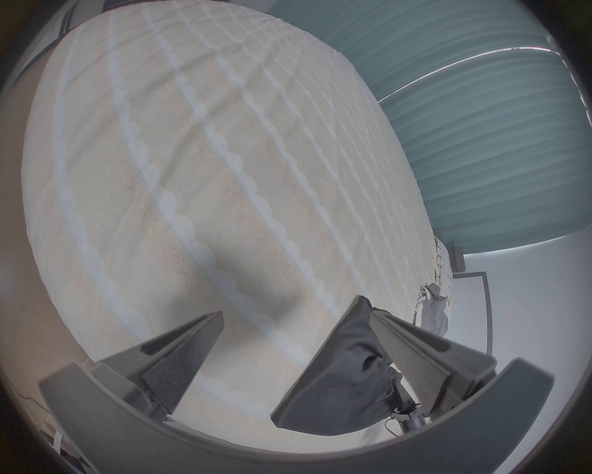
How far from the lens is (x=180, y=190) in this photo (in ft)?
0.38

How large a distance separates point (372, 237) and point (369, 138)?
0.34 meters

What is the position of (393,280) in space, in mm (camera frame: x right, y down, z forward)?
(247, 110, 356)

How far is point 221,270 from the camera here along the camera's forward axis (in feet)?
0.42

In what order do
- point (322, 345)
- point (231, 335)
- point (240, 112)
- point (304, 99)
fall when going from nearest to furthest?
point (231, 335), point (240, 112), point (322, 345), point (304, 99)

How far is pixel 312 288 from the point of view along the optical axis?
0.625 feet

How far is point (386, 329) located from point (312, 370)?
0.15 metres

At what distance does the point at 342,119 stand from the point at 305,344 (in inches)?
17.85

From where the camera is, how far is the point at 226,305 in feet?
0.41

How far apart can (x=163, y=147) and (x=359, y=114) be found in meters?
0.57

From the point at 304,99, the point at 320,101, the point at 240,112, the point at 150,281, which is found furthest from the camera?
the point at 320,101

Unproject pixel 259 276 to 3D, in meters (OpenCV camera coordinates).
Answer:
(-0.035, 0.038, 0.151)

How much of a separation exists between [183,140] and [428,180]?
1.70 metres

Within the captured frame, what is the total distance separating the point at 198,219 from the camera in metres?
0.12

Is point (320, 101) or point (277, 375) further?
point (320, 101)

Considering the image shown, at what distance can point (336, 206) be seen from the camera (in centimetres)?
24.6

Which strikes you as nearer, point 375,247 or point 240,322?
point 240,322

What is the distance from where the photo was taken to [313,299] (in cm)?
18.9

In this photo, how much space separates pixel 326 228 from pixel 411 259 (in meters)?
0.46

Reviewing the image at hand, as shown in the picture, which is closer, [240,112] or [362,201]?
[240,112]

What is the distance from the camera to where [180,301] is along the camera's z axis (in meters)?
0.10

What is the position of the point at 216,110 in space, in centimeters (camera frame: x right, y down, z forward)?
(-9.0, -14.5, 14.2)

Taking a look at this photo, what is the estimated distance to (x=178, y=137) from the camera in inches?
4.55
